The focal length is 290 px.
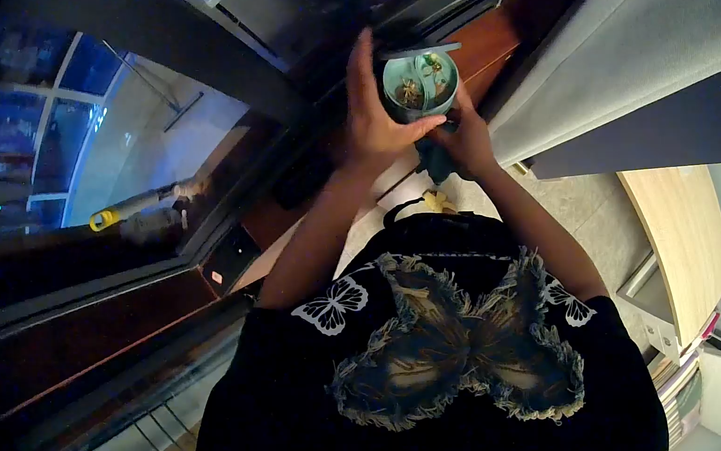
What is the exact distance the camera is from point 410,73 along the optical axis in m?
0.352

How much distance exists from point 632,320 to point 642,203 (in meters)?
1.273

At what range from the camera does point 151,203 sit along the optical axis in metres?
0.458

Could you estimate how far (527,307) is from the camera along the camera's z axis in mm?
183

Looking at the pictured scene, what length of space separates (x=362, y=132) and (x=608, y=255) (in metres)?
1.677

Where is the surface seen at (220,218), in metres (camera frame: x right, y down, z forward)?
(-0.261, -0.010, 0.489)

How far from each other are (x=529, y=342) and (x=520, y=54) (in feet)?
1.882

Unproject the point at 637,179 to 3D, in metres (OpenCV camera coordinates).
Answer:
(0.875, -0.138, 0.586)

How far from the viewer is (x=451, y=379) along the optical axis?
16.4cm

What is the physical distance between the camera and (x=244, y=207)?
48.9 centimetres

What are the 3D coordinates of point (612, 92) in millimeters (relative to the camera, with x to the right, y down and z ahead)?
(318, -169, 229)

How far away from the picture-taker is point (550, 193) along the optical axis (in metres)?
1.232

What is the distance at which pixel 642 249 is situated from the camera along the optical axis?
1.088 m

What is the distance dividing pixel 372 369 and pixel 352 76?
0.938ft

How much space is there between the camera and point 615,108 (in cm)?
24.9

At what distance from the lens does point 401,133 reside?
317mm

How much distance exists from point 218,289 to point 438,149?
516mm
